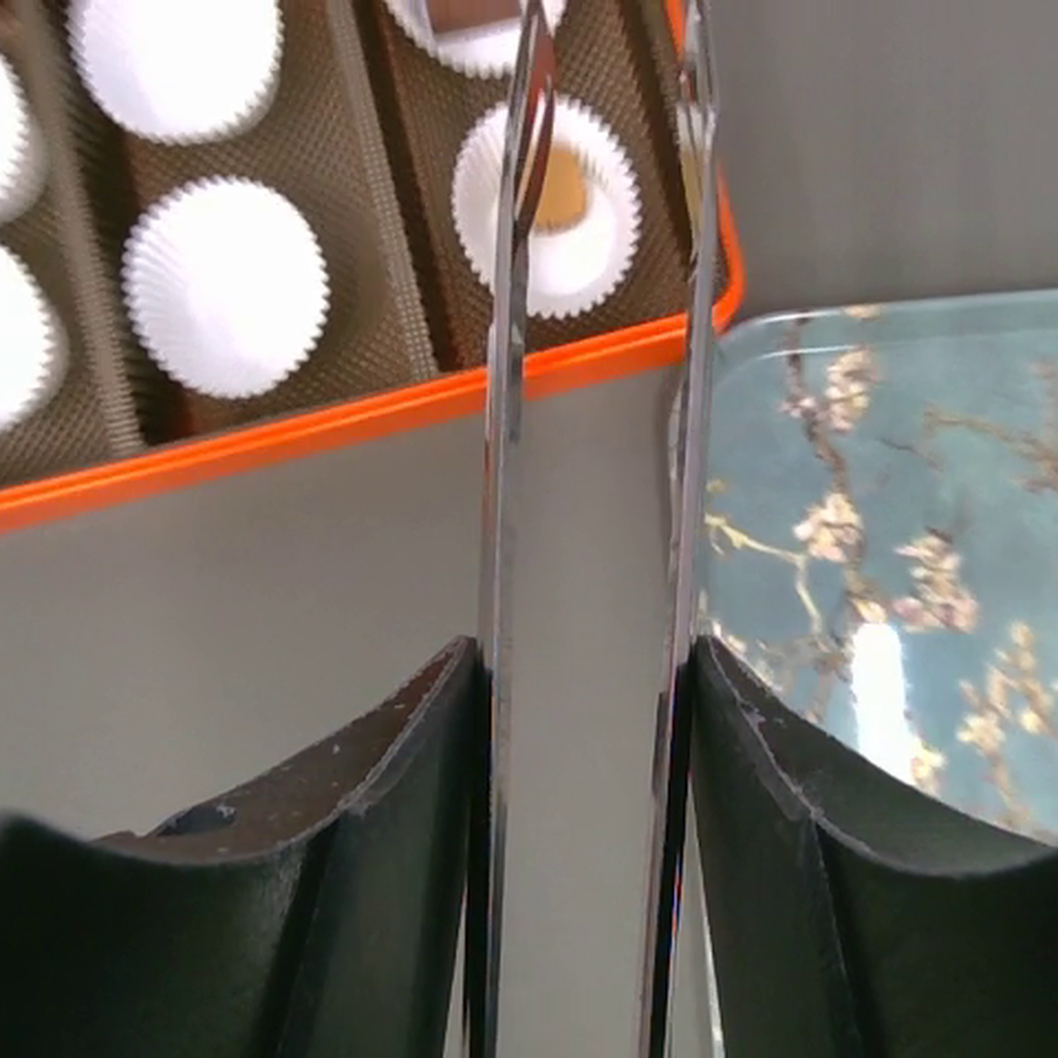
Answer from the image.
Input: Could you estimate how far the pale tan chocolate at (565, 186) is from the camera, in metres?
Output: approx. 0.305 metres
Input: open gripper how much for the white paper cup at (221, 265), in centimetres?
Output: approx. 6.9 centimetres
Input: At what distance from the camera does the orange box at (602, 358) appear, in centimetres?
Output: approx. 28.7 centimetres
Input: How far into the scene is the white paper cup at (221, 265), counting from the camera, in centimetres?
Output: approx. 30.0 centimetres
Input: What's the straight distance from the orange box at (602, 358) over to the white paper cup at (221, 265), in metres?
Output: approx. 0.139 metres
